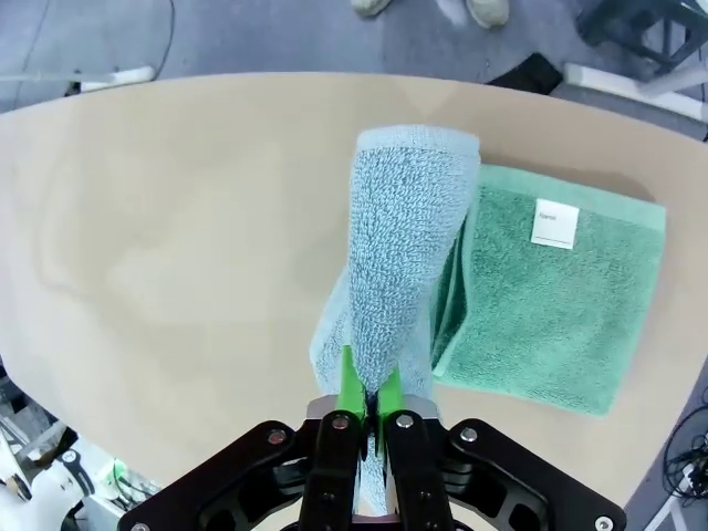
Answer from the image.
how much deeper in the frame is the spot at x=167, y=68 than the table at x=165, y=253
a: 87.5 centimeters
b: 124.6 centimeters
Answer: a
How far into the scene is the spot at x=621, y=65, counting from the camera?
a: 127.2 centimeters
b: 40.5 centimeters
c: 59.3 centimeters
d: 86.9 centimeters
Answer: d
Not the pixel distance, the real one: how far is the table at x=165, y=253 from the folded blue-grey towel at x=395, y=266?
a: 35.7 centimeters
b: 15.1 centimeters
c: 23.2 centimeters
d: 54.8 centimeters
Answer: a
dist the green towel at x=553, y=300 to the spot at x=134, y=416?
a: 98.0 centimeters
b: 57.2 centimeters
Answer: b
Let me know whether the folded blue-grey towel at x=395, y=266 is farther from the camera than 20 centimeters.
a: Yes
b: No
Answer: b
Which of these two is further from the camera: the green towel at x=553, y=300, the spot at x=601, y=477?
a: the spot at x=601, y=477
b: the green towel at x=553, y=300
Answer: a
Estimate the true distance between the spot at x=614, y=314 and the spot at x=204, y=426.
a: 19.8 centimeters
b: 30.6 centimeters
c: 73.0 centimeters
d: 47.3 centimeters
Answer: d
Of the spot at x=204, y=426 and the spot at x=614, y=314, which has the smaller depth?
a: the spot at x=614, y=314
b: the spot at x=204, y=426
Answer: a
